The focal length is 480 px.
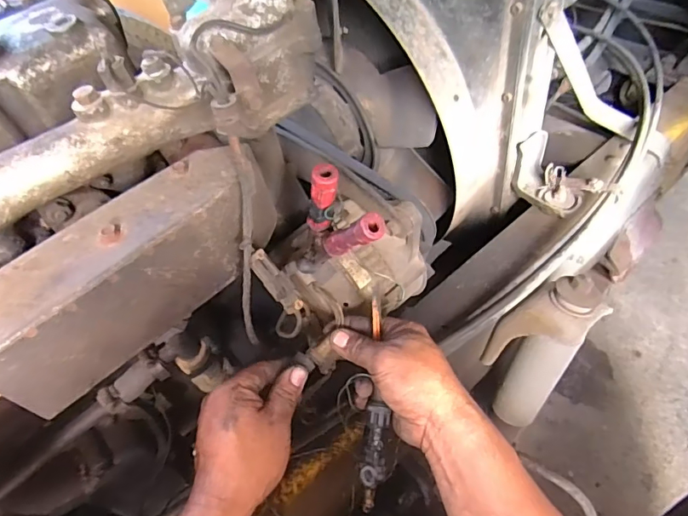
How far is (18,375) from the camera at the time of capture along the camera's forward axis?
38.0 centimetres

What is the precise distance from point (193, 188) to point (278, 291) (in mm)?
121

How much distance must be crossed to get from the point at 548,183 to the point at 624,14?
0.51m

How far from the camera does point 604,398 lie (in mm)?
1484

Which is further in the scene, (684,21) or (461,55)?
(684,21)

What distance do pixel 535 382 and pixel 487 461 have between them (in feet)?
1.33

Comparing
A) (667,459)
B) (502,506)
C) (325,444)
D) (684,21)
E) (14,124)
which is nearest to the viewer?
(502,506)

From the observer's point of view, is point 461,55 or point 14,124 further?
point 461,55

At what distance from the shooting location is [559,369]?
70.3cm

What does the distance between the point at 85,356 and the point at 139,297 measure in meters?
0.07

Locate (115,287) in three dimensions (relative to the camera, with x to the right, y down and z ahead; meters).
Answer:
(-0.189, 0.024, 0.397)

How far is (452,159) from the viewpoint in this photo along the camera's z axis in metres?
0.68

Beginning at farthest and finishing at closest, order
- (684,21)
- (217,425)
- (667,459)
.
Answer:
(667,459)
(684,21)
(217,425)

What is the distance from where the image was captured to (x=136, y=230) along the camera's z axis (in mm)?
410

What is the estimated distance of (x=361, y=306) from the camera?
50.1 centimetres

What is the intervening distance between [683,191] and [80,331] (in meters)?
2.00

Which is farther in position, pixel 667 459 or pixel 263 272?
pixel 667 459

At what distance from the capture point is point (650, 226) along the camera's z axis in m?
1.00

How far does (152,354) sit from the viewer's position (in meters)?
0.56

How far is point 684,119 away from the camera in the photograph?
0.86m

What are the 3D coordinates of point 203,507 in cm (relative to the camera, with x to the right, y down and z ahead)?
(-10.4, 18.5, 35.4)

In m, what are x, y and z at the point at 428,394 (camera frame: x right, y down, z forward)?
(0.069, 0.111, 0.390)

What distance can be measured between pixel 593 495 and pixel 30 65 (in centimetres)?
158.8
